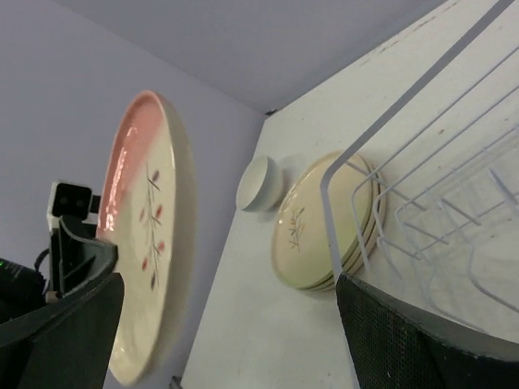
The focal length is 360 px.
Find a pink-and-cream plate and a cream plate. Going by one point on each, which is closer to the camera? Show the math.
Pink-and-cream plate: pixel (148, 202), depth ≈ 24.5 cm
Cream plate: pixel (300, 250), depth ≈ 52.9 cm
Comparison: 24.5 < 52.9
Answer: pink-and-cream plate
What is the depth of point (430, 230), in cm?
37.5
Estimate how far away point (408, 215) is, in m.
0.409
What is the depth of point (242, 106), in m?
0.990
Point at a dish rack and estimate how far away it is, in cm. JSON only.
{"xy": [443, 255], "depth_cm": 35.2}
